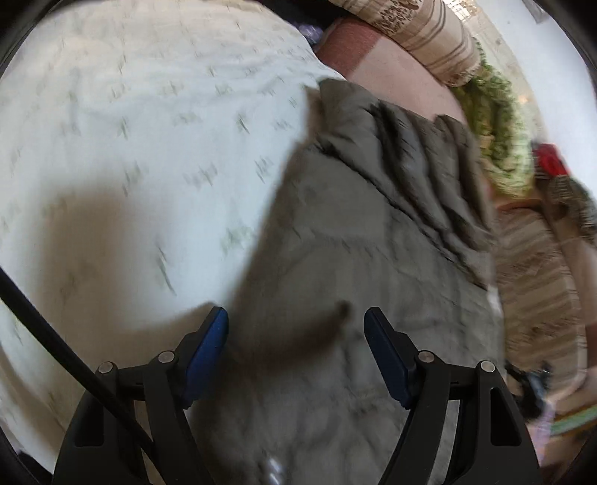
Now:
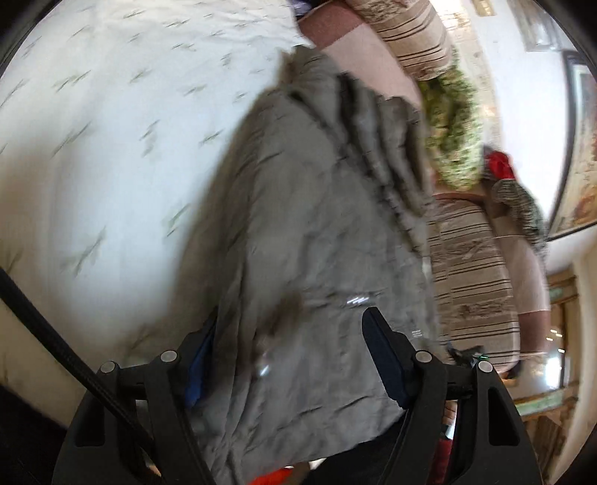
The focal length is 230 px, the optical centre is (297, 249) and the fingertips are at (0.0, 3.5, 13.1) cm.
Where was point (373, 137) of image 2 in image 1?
[424, 179]
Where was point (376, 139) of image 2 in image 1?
[428, 181]
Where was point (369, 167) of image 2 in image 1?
[424, 216]
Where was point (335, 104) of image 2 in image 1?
[376, 149]
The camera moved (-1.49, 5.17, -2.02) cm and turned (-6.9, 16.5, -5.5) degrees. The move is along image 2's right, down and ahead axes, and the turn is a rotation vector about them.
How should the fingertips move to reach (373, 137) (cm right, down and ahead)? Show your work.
Same point in image 1: (424, 179)
Lens distortion: too large to triangulate
Depth by eye: about 26.7 cm
Right of the camera: about 10.1 cm
Down from the camera: about -15.0 cm
Offset = (right, down, depth) - fingertips = (10.1, -15.0, 26.7) - (0.0, 3.5, 13.1) = (10.1, -18.5, 13.6) cm
Between the fingers? no
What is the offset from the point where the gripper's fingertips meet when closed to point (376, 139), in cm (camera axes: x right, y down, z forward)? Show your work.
Same point in image 1: (428, 181)
Lens distortion: too large to triangulate
Depth by eye: about 27.3 cm
Right of the camera: about 10.8 cm
Down from the camera: about -15.0 cm
Offset = (right, down, depth) - fingertips = (10.8, -15.0, 27.3) - (0.0, 3.5, 13.1) = (10.8, -18.5, 14.2) cm
Between the fingers? no
